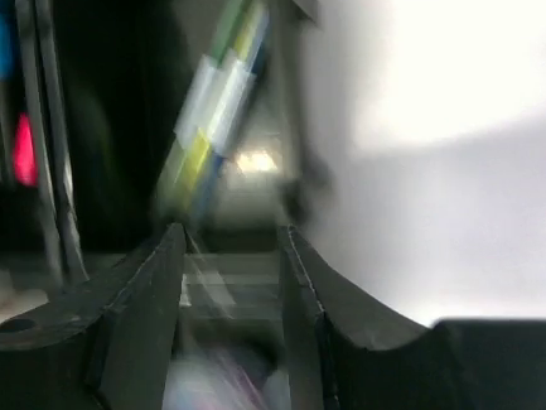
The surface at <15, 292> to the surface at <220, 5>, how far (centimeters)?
18.6
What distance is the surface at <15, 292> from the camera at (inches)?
9.6
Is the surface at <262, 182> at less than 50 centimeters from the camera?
yes
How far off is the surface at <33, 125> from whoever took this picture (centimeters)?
22.5
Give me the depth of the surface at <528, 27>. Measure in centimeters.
23.4
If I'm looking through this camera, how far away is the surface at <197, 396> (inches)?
9.8
